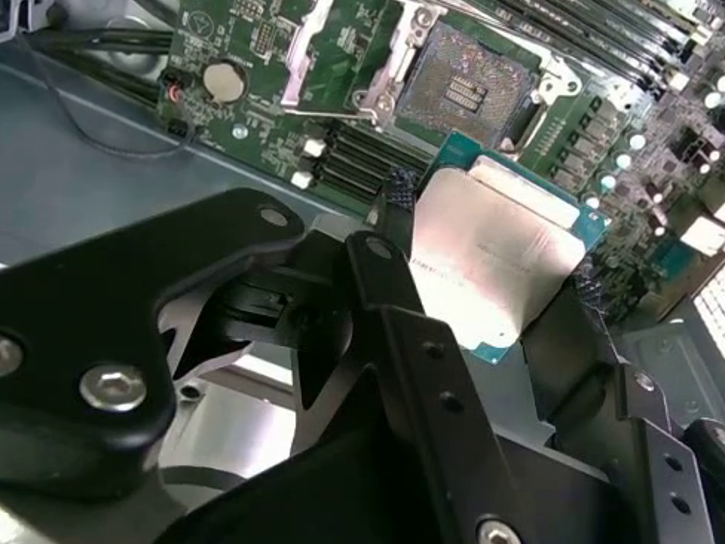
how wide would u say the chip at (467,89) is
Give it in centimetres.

I'd put it at 5.6 centimetres.

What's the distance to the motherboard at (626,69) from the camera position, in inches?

11.6 inches from the camera.

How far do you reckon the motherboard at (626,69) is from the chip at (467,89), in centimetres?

Estimated: 8.0 centimetres.

